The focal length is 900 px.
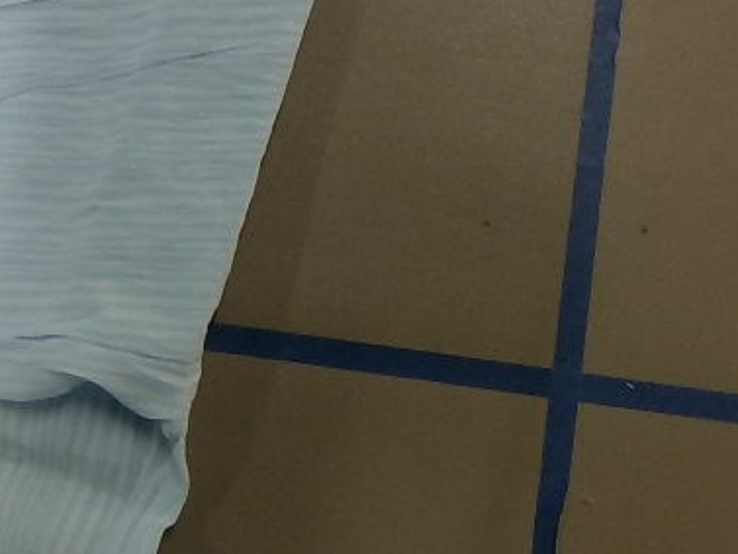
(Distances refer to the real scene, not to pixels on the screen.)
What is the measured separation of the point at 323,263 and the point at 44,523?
0.417 ft

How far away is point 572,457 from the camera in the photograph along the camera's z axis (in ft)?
1.02

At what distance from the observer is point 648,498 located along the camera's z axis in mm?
310

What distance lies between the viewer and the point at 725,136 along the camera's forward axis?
31.9 cm

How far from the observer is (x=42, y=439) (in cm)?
30.2

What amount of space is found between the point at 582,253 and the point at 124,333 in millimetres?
157

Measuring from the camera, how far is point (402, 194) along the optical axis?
315 millimetres

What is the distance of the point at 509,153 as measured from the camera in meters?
0.32

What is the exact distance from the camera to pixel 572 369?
312 millimetres

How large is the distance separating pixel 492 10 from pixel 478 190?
6.5cm

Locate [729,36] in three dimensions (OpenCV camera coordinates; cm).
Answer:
(12.8, -8.5, 32.2)

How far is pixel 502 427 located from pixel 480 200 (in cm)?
7.8

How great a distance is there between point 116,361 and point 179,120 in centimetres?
8.4

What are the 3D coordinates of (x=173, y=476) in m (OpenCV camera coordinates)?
(-0.065, 0.067, 0.304)

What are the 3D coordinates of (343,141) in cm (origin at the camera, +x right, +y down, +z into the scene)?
(-0.9, -4.8, 31.6)

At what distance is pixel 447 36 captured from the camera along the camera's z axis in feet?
1.05

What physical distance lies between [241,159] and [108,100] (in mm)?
53

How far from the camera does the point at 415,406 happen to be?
0.31 meters
